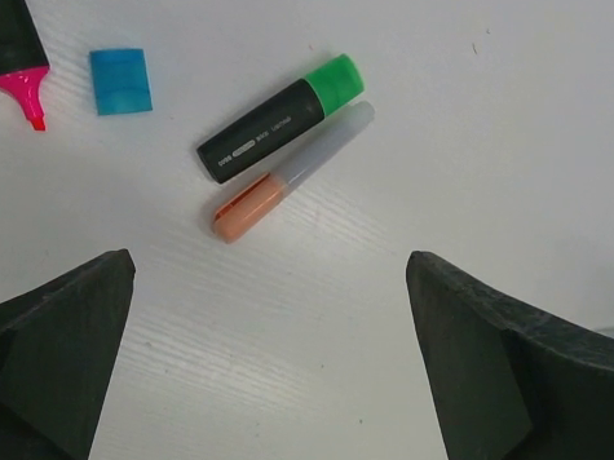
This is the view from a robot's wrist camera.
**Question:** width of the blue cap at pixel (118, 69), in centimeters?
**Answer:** About 2.4 cm.

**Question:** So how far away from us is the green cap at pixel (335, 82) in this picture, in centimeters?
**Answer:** About 28.9 cm.

